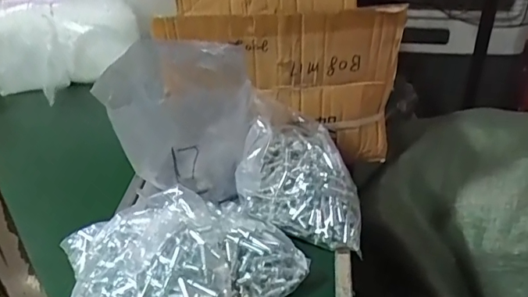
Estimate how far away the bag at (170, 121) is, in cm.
63.2
